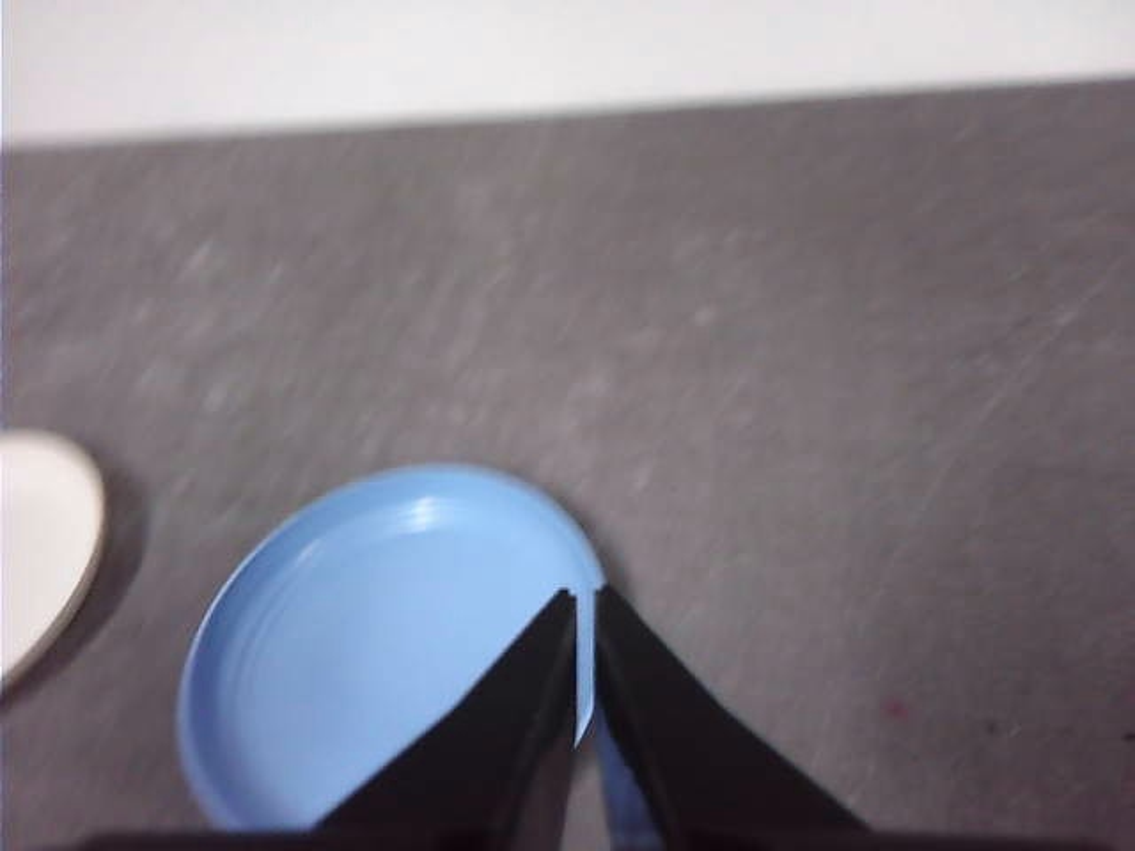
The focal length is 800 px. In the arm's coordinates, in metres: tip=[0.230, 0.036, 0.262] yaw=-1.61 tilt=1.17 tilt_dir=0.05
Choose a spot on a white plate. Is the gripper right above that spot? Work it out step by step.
White plate: at (39, 546)
Spot straight below the gripper: below the picture
Gap right in the picture ≈ -0.350 m
Gap up in the picture ≈ 0.204 m
Picture right, in the arm's axes = (cos(yaw), sin(yaw)) = (cos(-1.61), sin(-1.61)) = (-0.039, -0.999)
Picture up, in the arm's axes = (-sin(yaw), cos(yaw)) = (0.999, -0.039)
Move = gap right × picture right + gap up × picture up = -0.350 × (-0.039, -0.999) + 0.204 × (0.999, -0.039) = (0.217, 0.342) m
Goal = tip + move = (0.230, 0.036) + (0.217, 0.342) = (0.447, 0.378) m
Length of the move = √(0.217² + 0.342²) = 0.405 m
Lined up (within 0.02 m)? 0.405 ≥ 0.02, so no
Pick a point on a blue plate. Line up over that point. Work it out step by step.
Blue plate: at (382, 639)
Spot straight below the gripper: below the picture
Gap right in the picture ≈ -0.143 m
Gap up in the picture ≈ 0.136 m
Picture right, in the arm's axes = (cos(yaw), sin(yaw)) = (cos(-1.61), sin(-1.61)) = (-0.039, -0.999)
Picture up, in the arm's axes = (-sin(yaw), cos(yaw)) = (0.999, -0.039)
Move = gap right × picture right + gap up × picture up = -0.143 × (-0.039, -0.999) + 0.136 × (0.999, -0.039) = (0.141, 0.138) m
Goal = tip + move = (0.230, 0.036) + (0.141, 0.138) = (0.371, 0.174) m
Length of the move = √(0.141² + 0.138²) = 0.197 m
Lined up before moving (within 0.02 m)? 0.197 ≥ 0.02, so no
